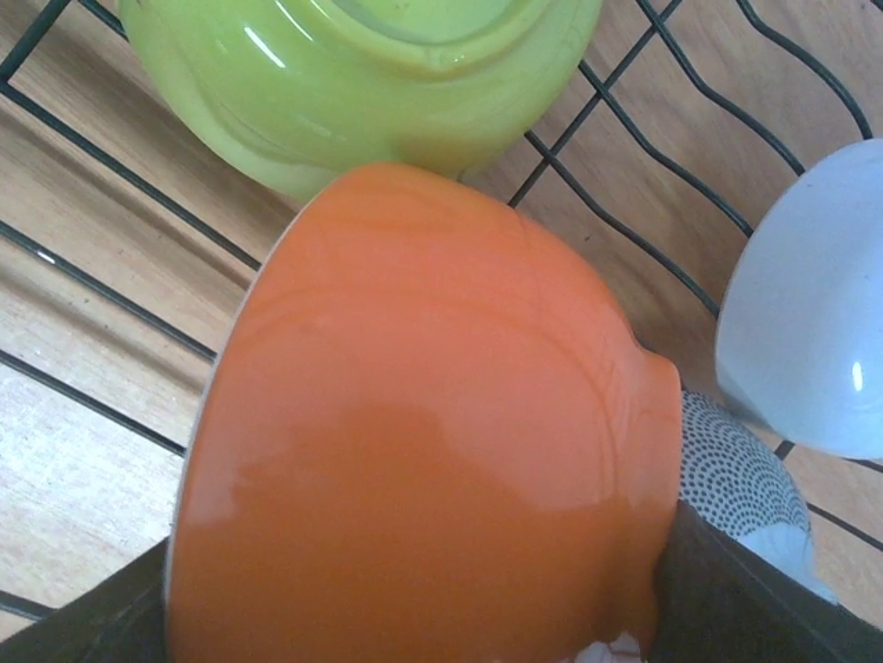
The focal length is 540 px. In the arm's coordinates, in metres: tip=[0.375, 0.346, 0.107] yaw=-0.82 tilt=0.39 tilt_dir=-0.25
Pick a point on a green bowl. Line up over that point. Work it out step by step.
Green bowl: pixel (344, 69)
Going straight down, the gripper lands at: (441, 519)
Gap right in the picture: about -0.010 m
Gap up in the picture: about 0.077 m
Picture right, in the arm's axes = (cos(yaw), sin(yaw)) = (cos(-0.82), sin(-0.82)) = (0.682, -0.731)
Picture up, in the arm's axes = (-sin(yaw), cos(yaw)) = (0.731, 0.682)
Move = gap right * picture right + gap up * picture up = -0.010 * (0.682, -0.731) + 0.077 * (0.731, 0.682) = (0.049, 0.060) m
Goal = tip + move = (0.375, 0.346) + (0.049, 0.060) = (0.424, 0.406) m
Distance to move = sqrt(0.049^2 + 0.060^2) = 0.077 m
Lined up before moving (within 0.02 m)? 0.077 >= 0.02, so no
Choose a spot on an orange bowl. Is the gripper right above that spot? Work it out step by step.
Orange bowl: pixel (415, 442)
Going straight down, the gripper lands at: (441, 519)
Gap right in the picture: about -0.008 m
Gap up in the picture: about 0.022 m
Picture right, in the arm's axes = (cos(yaw), sin(yaw)) = (cos(-0.82), sin(-0.82)) = (0.682, -0.731)
Picture up, in the arm's axes = (-sin(yaw), cos(yaw)) = (0.731, 0.682)
Move = gap right * picture right + gap up * picture up = -0.008 * (0.682, -0.731) + 0.022 * (0.731, 0.682) = (0.011, 0.021) m
Goal = tip + move = (0.375, 0.346) + (0.011, 0.021) = (0.386, 0.367) m
Distance to move = sqrt(0.011^2 + 0.021^2) = 0.024 m
Lined up (within 0.02 m)? 0.024 >= 0.02, so no
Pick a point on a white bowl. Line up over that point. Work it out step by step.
White bowl: pixel (813, 318)
Going straight down, the gripper lands at: (441, 519)
Gap right in the picture: about 0.119 m
Gap up in the picture: about 0.022 m
Picture right, in the arm's axes = (cos(yaw), sin(yaw)) = (cos(-0.82), sin(-0.82)) = (0.682, -0.731)
Picture up, in the arm's axes = (-sin(yaw), cos(yaw)) = (0.731, 0.682)
Move = gap right * picture right + gap up * picture up = 0.119 * (0.682, -0.731) + 0.022 * (0.731, 0.682) = (0.097, -0.072) m
Goal = tip + move = (0.375, 0.346) + (0.097, -0.072) = (0.472, 0.274) m
Distance to move = sqrt(0.097^2 + (-0.072)^2) = 0.121 m
Lined up before moving (within 0.02 m)? 0.121 >= 0.02, so no
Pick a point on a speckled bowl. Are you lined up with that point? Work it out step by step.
Speckled bowl: pixel (740, 475)
Going straight down, the gripper lands at: (441, 519)
Gap right in the picture: about 0.103 m
Gap up in the picture: about -0.025 m (as if seen from straight overhead; perspective puts the point's pixel above the landing spot)
Picture right, in the arm's axes = (cos(yaw), sin(yaw)) = (cos(-0.82), sin(-0.82)) = (0.682, -0.731)
Picture up, in the arm's axes = (-sin(yaw), cos(yaw)) = (0.731, 0.682)
Move = gap right * picture right + gap up * picture up = 0.103 * (0.682, -0.731) + (-0.025) * (0.731, 0.682) = (0.052, -0.092) m
Goal = tip + move = (0.375, 0.346) + (0.052, -0.092) = (0.427, 0.254) m
Distance to move = sqrt(0.052^2 + (-0.092)^2) = 0.106 m
Lined up (within 0.02 m)? 0.106 >= 0.02, so no
